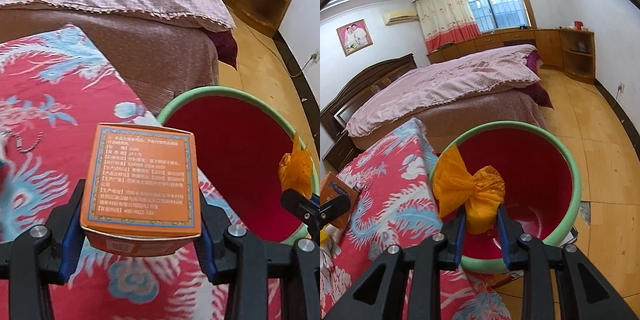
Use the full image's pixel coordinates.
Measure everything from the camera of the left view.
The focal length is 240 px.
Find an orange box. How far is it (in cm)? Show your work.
Position in the image: (141, 178)
Endpoints: (84, 186), (200, 196)
Apparent size = √((200 − 84)² + (196 − 186)²) = 116 px
True size ≈ 4.3 cm
Depth = focal length × true size / apparent size = 240 × 4.3 / 116 = 8.9 cm
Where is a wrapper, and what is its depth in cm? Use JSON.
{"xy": [295, 171], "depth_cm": 16.6}
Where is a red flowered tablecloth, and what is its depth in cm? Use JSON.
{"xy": [50, 116], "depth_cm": 23.3}
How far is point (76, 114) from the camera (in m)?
0.240
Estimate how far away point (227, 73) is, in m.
1.375
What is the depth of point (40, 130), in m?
0.218
